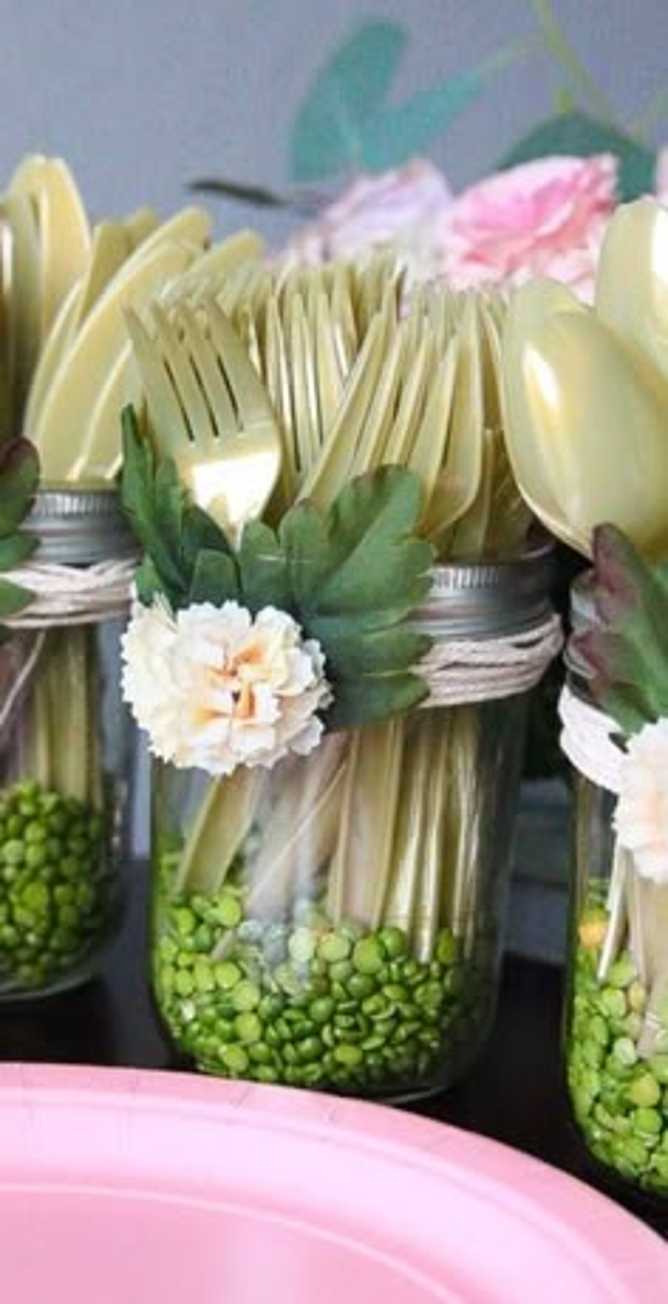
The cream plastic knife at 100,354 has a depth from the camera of 76.9 centimetres.
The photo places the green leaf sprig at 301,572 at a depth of 69.5 centimetres.
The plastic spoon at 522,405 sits 66.9 centimetres from the camera.
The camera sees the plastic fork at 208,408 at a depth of 70.9 centimetres.
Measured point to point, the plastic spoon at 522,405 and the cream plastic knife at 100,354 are 13.7 centimetres apart.
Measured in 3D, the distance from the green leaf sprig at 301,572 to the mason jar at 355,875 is 7.4 centimetres.
